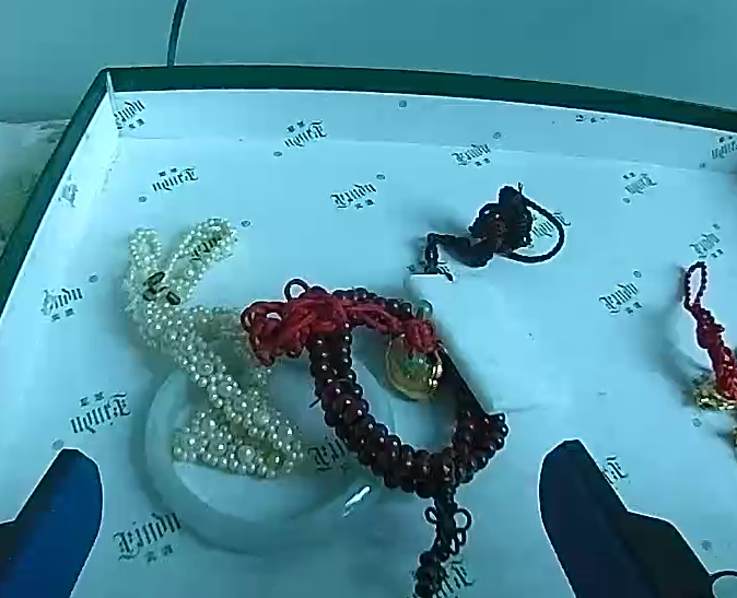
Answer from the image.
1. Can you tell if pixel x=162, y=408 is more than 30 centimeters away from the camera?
No
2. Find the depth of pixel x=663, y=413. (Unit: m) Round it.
0.20 meters
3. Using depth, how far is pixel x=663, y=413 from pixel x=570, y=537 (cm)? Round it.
12 centimeters
